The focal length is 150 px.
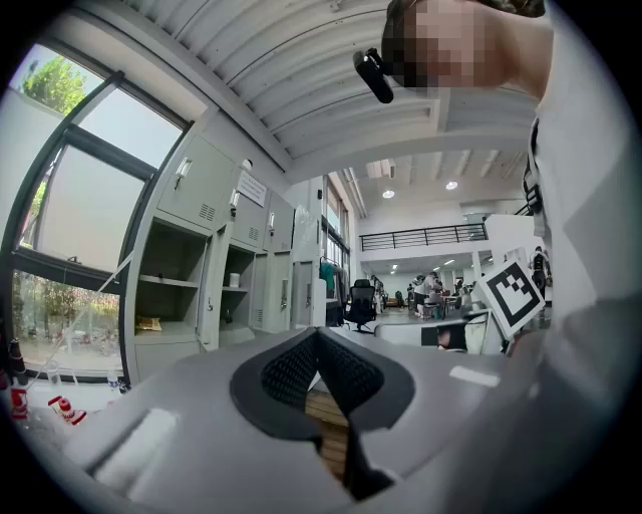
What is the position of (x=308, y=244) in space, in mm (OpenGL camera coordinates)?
(-99, 99, -1445)

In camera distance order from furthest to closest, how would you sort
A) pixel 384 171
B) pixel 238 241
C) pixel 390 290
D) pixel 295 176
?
pixel 390 290, pixel 384 171, pixel 295 176, pixel 238 241

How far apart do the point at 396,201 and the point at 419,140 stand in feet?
18.65

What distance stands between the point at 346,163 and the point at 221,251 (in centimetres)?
179.3

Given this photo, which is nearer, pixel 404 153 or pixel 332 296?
pixel 404 153

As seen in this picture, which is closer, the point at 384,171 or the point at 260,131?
the point at 260,131

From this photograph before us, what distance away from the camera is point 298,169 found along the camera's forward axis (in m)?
1.82

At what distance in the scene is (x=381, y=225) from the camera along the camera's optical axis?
21.519 feet

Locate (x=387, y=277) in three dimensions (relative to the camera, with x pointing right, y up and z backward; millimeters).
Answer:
(3198, -1061, -6626)

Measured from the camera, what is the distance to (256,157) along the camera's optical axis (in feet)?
4.80

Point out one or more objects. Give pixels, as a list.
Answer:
- tall window (69, 201)

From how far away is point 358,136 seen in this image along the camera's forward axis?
150.8 cm

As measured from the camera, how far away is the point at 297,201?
7.322 feet

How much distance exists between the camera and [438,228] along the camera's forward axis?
17.834ft

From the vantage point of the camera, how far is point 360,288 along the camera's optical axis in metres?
2.97

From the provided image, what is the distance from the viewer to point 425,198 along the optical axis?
5618mm

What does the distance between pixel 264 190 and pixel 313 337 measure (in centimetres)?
101.7

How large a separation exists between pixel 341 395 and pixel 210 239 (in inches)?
28.41
